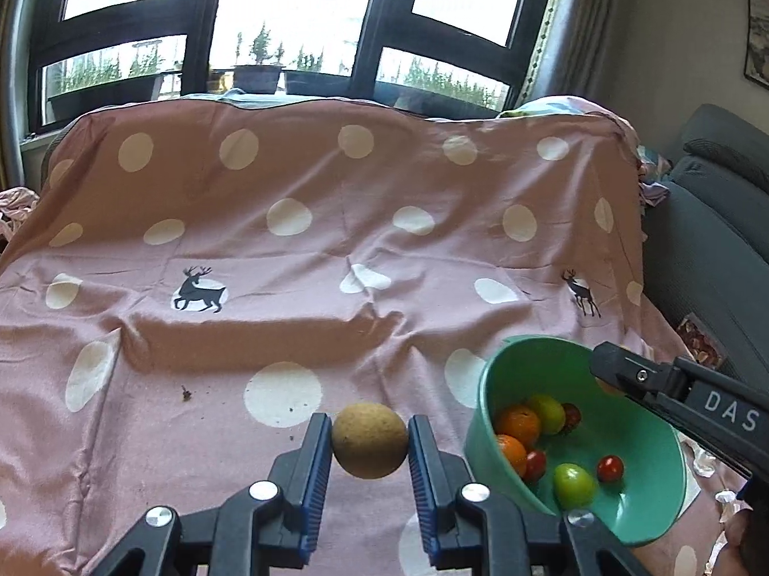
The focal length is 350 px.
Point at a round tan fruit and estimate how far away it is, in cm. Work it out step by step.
Pixel: (369, 440)
Opposite edges: (370, 402), (370, 479)
Size in pixels = 479 − 402 = 77 px
True size ≈ 2.6 cm
Depth = focal length × true size ÷ size in pixels = 350 × 2.6 ÷ 77 = 11.8 cm
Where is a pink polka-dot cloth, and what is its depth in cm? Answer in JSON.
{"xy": [201, 376], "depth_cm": 28.8}
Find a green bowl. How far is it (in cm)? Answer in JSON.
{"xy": [654, 479], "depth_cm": 21.7}
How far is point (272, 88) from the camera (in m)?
1.001
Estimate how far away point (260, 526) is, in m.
0.069
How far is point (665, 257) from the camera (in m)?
0.566
